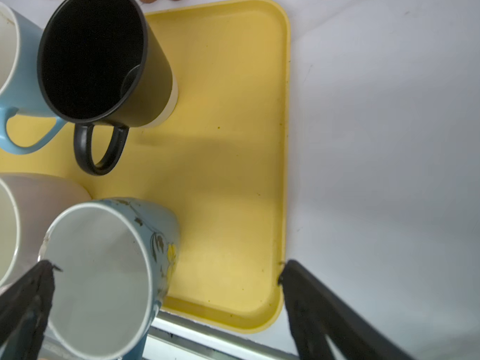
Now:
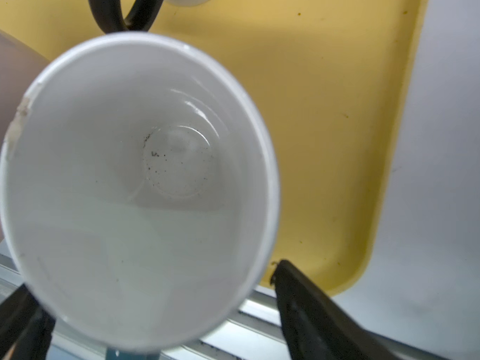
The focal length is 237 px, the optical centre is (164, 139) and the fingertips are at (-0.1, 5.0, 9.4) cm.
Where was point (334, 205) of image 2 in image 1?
[261, 259]
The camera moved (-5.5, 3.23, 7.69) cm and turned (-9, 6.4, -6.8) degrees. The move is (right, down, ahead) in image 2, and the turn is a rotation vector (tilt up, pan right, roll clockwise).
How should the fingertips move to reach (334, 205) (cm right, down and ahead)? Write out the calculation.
In image 1: (261, 259)
Lens distortion: small
Corrected for the turn = (261, 259) rotated by (9, -6.4, 6.8) degrees = (215, 220)
Disparity in x = 215 - 334 = -119 px
Pixels from centre = 215 - 164 = 51 px
Depth = (focal length * move right - pixels from centre * move ahead) / disparity = (237 * (-5.5) - 51 * 7.69) / (-119) = (-1303.5 - 392.19) / (-119) = -1695.69 / (-119) = 14.2 cm
Right of the camera: about 10.2 cm
Down from the camera: about 3.7 cm
Offset = (right, down, depth) - fingertips = (10.2, 3.7, 14.2) - (-0.1, 5.0, 9.4) = (10.3, -1.3, 4.8) cm
Between the fingers? no
